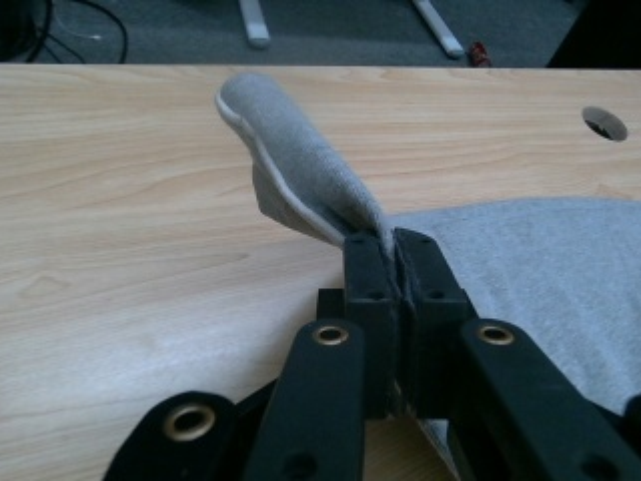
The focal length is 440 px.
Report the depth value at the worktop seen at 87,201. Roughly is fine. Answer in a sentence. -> From the lens, the worktop seen at 87,201 is about 260 millimeters away.
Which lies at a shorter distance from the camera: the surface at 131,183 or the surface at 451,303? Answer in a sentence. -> Of the surface at 131,183 and the surface at 451,303, the one in front from the camera's view is the surface at 451,303.
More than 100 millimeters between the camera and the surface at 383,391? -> Nope.
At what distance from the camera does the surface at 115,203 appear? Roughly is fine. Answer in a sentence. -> The camera is separated from the surface at 115,203 by 262 millimeters.
